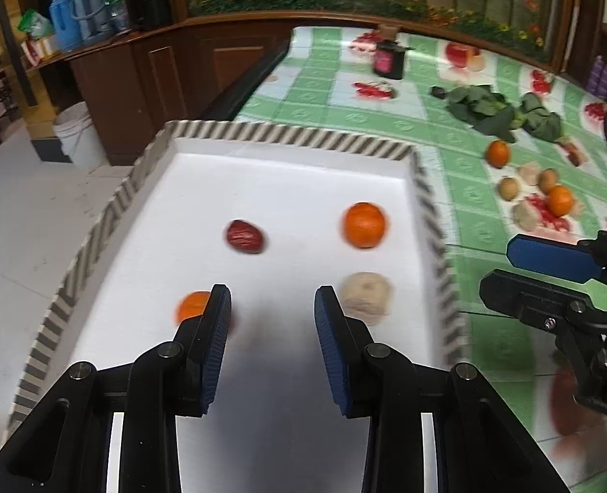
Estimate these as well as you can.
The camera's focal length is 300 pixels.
What depth would a depth sensor at the camera report for the red date @ column 244, row 237?
Roughly 7.6 inches.
Depth estimate for the beige chunk @ column 365, row 300, please.
Around 6.4 inches.
For this image, determine the depth of pixel column 50, row 148.
I'd estimate 56.2 inches.
What's the length of the vector from the white tray @ column 284, row 134 to the beige chunk @ column 365, row 300?
roughly 6.3 inches
